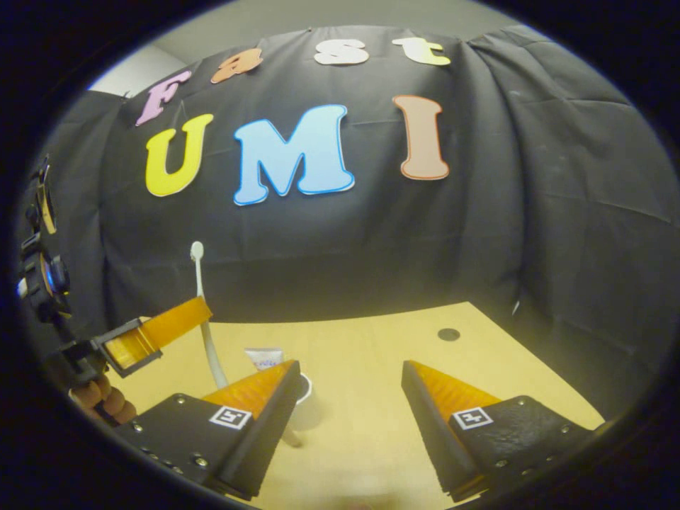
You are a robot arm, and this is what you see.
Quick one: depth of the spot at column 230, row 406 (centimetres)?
7.2 centimetres

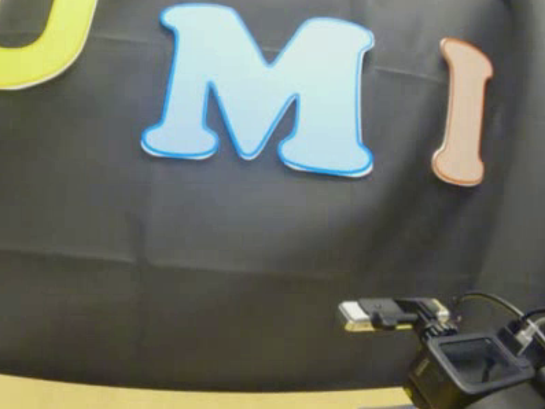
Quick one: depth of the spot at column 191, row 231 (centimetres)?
73.4 centimetres

